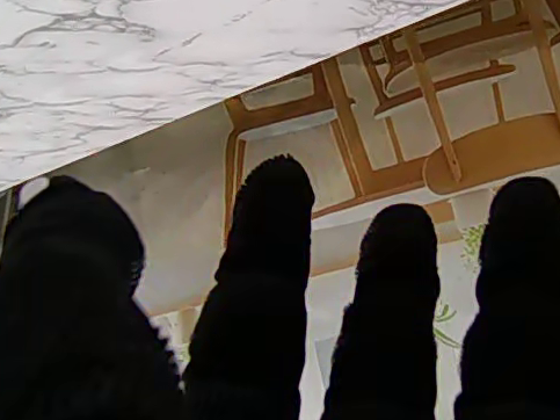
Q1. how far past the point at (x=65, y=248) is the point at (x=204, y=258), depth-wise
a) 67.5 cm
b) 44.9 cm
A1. a) 67.5 cm

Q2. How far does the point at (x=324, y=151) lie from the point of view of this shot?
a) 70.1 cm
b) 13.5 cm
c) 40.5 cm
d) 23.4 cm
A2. a) 70.1 cm

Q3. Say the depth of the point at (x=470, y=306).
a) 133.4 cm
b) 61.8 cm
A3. b) 61.8 cm

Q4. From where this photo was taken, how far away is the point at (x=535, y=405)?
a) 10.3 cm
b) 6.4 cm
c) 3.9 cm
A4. a) 10.3 cm

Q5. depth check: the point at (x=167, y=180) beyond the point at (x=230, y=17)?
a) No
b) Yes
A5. b) Yes

